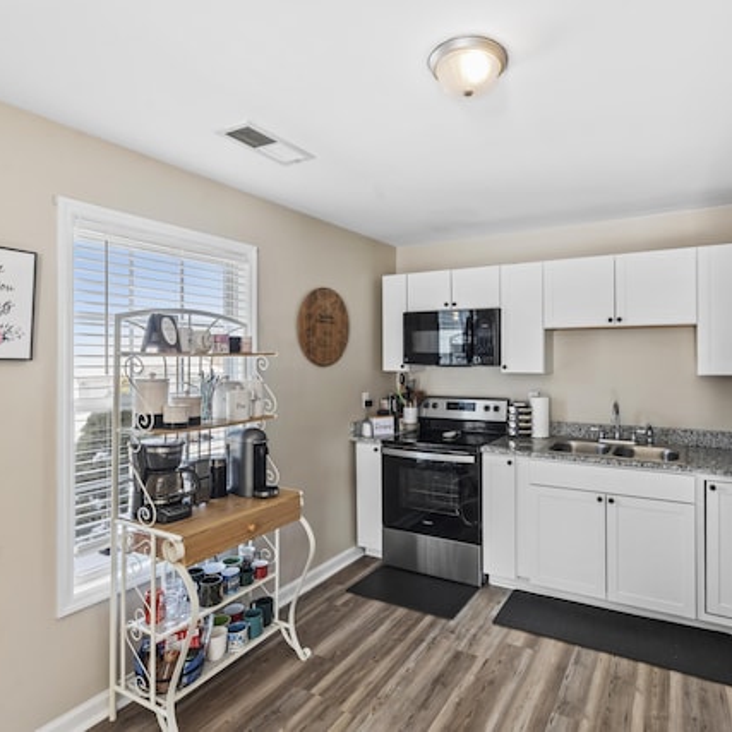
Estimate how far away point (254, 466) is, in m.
2.330
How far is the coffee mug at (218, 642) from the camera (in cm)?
221.7
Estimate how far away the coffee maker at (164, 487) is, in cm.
197.9
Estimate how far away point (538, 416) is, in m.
3.426
